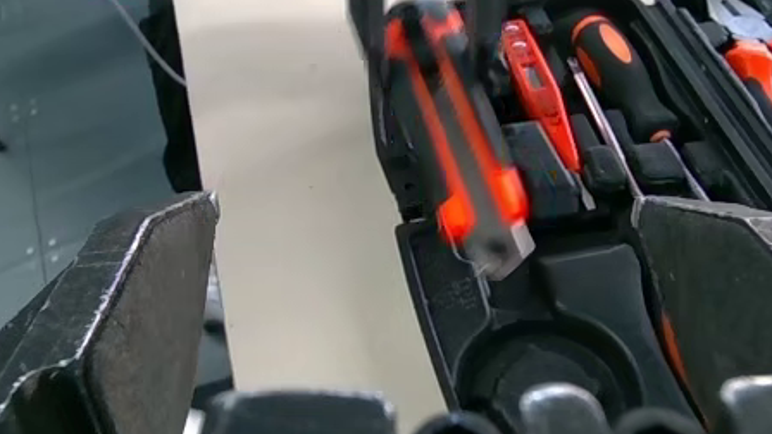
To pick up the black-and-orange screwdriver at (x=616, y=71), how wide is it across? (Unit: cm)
Around 2.4 centimetres, I'd say.
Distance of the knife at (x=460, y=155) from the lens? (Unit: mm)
257 millimetres or so.
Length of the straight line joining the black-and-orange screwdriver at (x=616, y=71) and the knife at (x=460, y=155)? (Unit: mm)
About 96 millimetres, straight-line.
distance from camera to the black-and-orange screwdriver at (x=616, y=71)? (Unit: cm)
30.3 centimetres from the camera.
